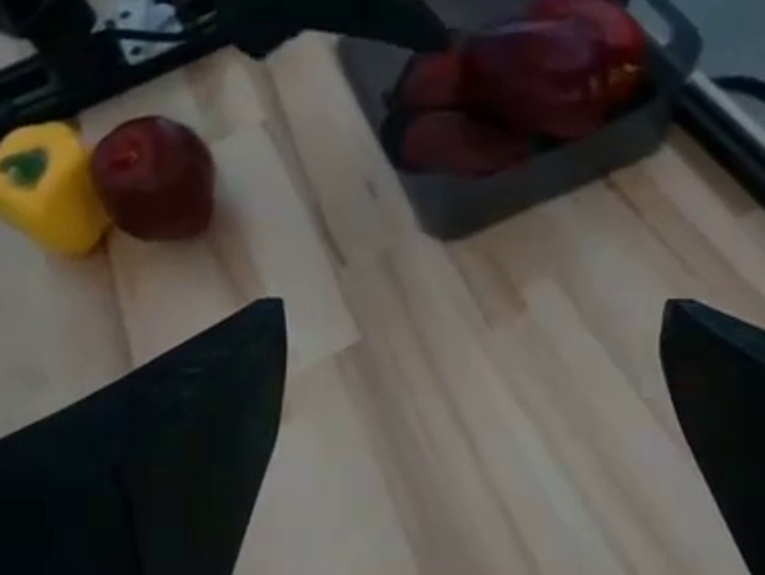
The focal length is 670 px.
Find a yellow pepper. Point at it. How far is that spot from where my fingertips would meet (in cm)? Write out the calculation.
Where the fingertips would meet: pixel (482, 327), depth ≈ 10.9 cm
Yellow pepper: pixel (37, 187), depth ≈ 41.6 cm
Ahead = object depth − fingertip depth = 41.6 − 10.9 = 30.7 cm
Right of the fingertips ≈ -25.0 cm
Down from the fingertips ≈ -3.5 cm
Straight-line distance = √(ahead² + right² + down²) = √(30.7² + (-25.0)² + (-3.5)²) = 39.7 cm
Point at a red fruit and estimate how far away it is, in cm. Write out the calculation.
Location: (152, 160)
Edge pixels: (152, 117), (152, 240)
Size in pixels = 240 − 117 = 123 px
Real size ≈ 7.8 cm
Depth = focal length × real size ÷ size in pixels = 670 × 7.8 ÷ 123 = 42.5 cm
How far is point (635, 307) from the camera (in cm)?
38.1
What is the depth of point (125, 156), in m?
0.401
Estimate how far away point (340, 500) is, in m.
0.348
